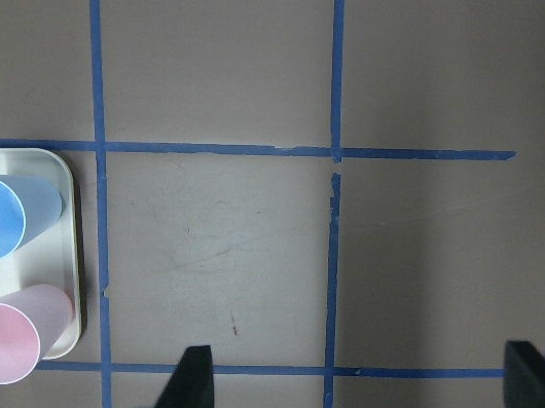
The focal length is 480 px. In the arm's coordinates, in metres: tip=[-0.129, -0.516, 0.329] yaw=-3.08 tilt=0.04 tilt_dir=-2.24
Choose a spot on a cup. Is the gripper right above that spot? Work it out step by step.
Cup: at (29, 319)
Spot straight below the gripper: (325, 210)
Gap right in the image: about -0.265 m
Gap up in the image: about -0.077 m
Image right, in the arm's axes = (cos(yaw), sin(yaw)) = (cos(-3.08), sin(-3.08)) = (-0.998, -0.062)
Image up, in the arm's axes = (-sin(yaw), cos(yaw)) = (0.062, -0.998)
Move = gap right * image right + gap up * image up = -0.265 * (-0.998, -0.062) + (-0.077) * (0.062, -0.998) = (0.260, 0.093) m
Target = tip + move = (-0.129, -0.516) + (0.260, 0.093) = (0.131, -0.423) m
Length of the move = sqrt(0.260^2 + 0.093^2) = 0.276 m
Lined up (within 0.02 m)? 0.276 >= 0.02, so no
